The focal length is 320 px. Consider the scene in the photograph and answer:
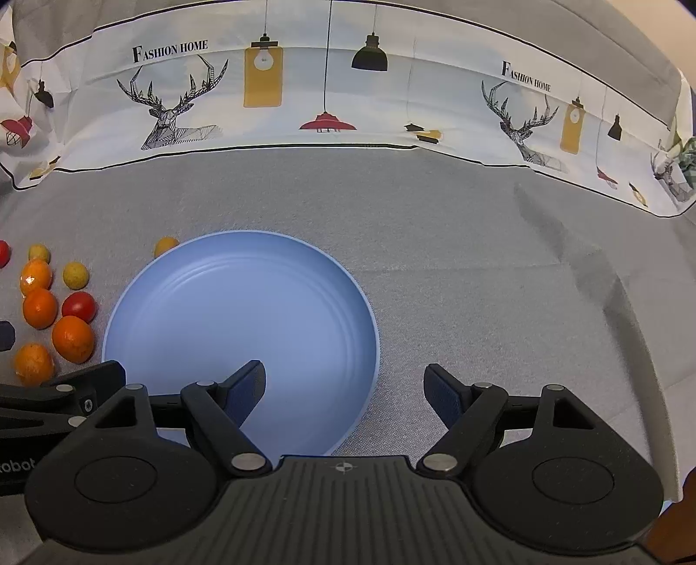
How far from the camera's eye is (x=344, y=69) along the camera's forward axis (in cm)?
42.4

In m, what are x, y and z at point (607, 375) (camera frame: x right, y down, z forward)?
(0.269, 0.086, 0.244)

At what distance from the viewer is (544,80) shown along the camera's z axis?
434 millimetres

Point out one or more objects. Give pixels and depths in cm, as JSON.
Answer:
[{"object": "grey cloth", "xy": [479, 260], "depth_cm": 30.8}, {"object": "plate", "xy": [243, 313], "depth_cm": 23.8}]

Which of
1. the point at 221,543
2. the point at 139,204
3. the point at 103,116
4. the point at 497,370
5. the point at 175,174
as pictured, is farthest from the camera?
the point at 103,116

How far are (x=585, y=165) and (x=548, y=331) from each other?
20.61 inches

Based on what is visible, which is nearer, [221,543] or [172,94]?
[221,543]

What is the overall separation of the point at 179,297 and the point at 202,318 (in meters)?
0.03

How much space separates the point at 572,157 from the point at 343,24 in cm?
52.3

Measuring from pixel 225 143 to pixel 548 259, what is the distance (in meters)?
0.43

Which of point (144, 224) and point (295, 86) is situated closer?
point (144, 224)

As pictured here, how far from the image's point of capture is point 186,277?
0.24 m

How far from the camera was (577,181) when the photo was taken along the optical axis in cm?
47.4

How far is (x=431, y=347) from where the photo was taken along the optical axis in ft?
0.81

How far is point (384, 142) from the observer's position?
1.325 feet

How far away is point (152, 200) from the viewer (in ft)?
1.00

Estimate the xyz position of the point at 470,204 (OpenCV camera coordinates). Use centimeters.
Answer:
(14.8, -10.2, 35.6)

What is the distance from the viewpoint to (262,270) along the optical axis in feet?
0.85
